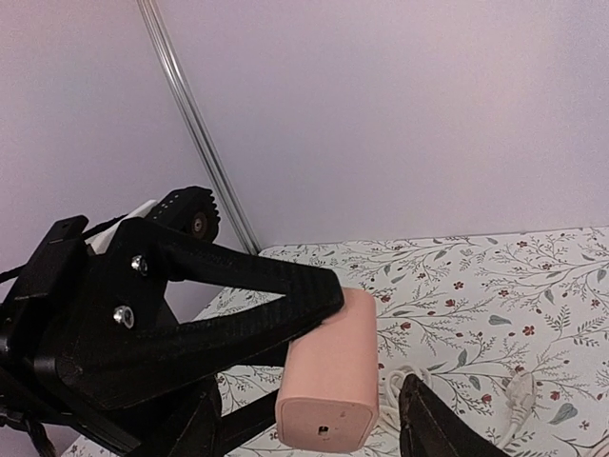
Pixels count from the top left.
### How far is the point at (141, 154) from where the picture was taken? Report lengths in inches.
24.6

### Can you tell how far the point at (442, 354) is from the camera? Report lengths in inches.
14.1

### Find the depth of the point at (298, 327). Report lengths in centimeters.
8.8

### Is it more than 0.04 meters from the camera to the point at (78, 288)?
Yes.

